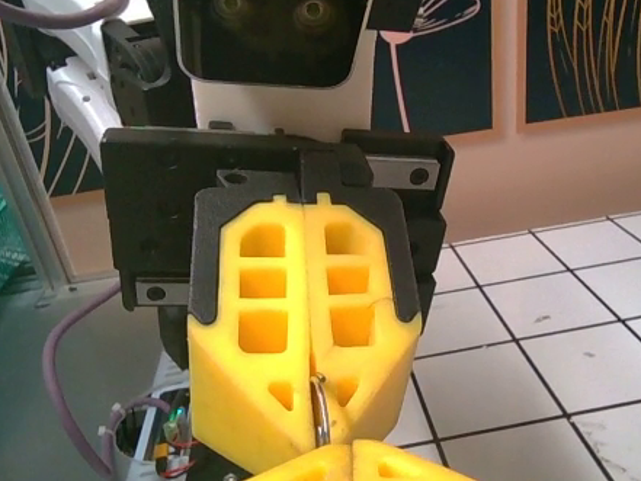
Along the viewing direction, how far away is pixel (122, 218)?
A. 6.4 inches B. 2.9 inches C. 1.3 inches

A. 6.4 inches

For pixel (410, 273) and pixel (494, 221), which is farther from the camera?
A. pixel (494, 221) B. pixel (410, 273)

A. pixel (494, 221)

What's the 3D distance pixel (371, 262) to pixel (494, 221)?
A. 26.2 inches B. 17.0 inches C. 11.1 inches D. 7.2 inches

A. 26.2 inches

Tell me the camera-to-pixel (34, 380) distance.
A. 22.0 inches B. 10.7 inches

A. 22.0 inches

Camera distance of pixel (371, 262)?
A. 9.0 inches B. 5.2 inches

B. 5.2 inches

